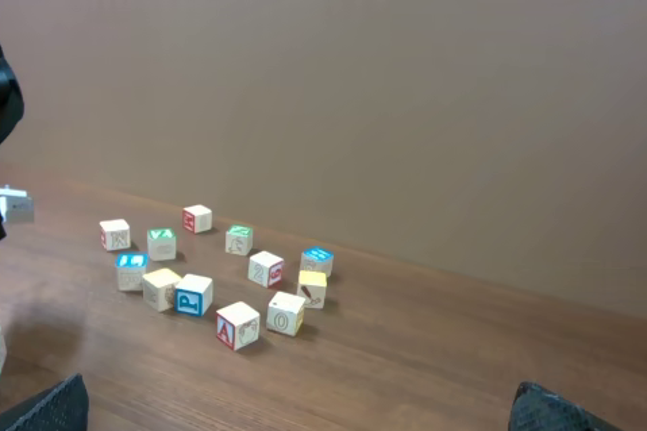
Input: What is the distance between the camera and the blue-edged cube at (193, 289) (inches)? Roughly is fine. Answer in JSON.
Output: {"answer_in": 17}
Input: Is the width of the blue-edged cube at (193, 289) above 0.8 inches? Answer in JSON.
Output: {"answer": true}
